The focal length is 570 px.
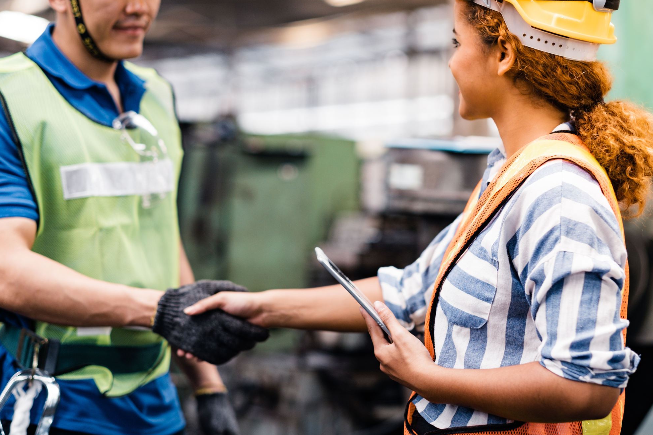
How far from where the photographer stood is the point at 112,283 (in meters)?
1.20

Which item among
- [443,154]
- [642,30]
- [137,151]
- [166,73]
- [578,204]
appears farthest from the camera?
[166,73]

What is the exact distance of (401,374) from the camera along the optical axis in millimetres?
893

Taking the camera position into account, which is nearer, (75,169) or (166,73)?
(75,169)

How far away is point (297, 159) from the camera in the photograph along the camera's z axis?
4.59 m

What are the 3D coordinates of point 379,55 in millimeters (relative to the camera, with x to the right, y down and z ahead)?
(993, -3015, 10547)

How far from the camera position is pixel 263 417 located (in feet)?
12.7

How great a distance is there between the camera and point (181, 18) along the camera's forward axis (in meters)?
9.33

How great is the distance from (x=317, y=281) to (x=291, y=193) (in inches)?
29.3

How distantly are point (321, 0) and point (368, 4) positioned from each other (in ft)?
2.38

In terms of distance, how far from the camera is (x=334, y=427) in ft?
12.5

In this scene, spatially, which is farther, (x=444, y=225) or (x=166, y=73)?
(x=166, y=73)

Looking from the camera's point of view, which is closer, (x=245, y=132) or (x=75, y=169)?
(x=75, y=169)

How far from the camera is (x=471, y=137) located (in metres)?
3.65

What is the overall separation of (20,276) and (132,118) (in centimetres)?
46

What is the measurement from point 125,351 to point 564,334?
3.13 ft

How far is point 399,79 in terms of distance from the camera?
421 inches

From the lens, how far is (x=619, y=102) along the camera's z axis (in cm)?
96

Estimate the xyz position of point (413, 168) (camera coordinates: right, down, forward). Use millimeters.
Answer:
(476, -266, 3099)

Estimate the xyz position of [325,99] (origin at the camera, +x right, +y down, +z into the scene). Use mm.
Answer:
(-31, -2500, 12042)

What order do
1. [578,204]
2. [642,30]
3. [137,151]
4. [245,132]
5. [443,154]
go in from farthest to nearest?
[245,132] > [443,154] > [642,30] > [137,151] > [578,204]

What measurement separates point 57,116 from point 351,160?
380 cm

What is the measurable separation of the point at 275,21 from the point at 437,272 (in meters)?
8.94
